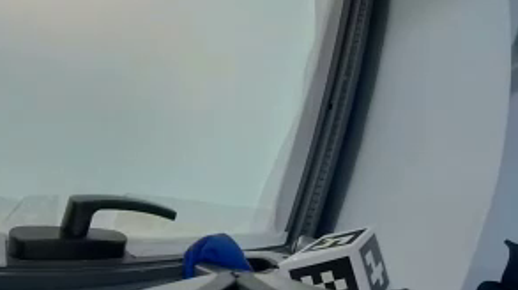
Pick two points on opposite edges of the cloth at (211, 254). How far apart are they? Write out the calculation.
True span ≈ 6.9 cm
Edge pixels: (182, 258), (242, 251)
Apparent span = √((242 - 182)² + (258 - 251)²) = 60 px
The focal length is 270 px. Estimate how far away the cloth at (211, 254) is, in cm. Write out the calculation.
Distance = focal length × true span / apparent span = 270 × 6.9 / 60 = 31.1 cm
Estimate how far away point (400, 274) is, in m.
0.393
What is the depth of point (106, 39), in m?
0.244
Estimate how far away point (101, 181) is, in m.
0.270
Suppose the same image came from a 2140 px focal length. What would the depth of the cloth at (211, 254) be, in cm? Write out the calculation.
Distance = focal length × true span / apparent span = 2140 × 6.9 / 60 = 246.1 cm
